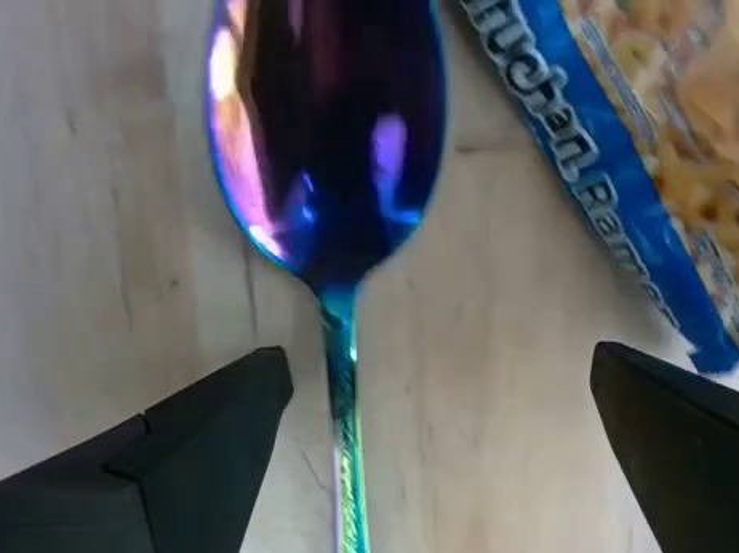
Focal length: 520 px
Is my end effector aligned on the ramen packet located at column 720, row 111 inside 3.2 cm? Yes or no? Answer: No
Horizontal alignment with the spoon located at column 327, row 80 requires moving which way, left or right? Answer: Left
